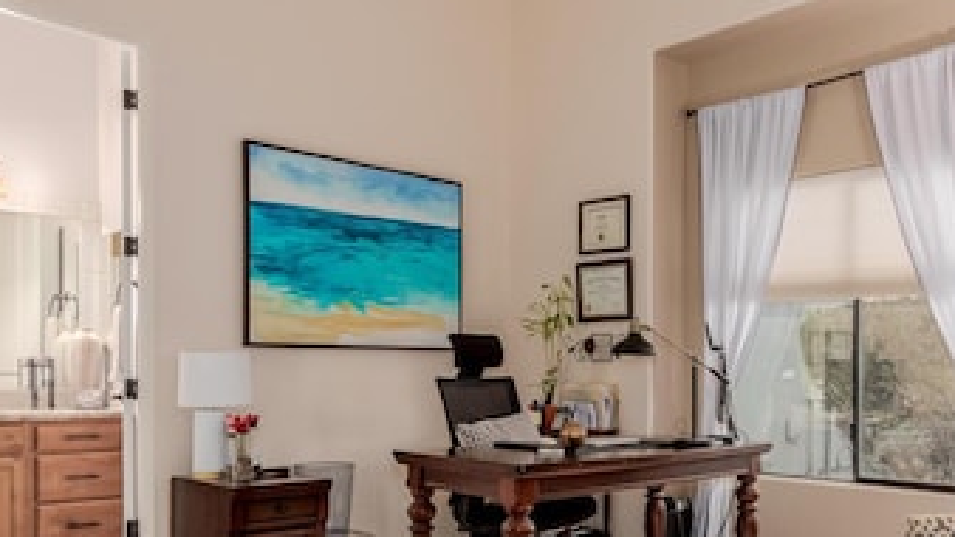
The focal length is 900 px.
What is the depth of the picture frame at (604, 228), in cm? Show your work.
Opposite edges: (605, 196), (605, 253)
Actual span ≈ 32.6 cm
Apparent span = 253 − 196 = 57 px
Depth = focal length × actual span / apparent span = 900 × 32.6 / 57 = 514.7 cm
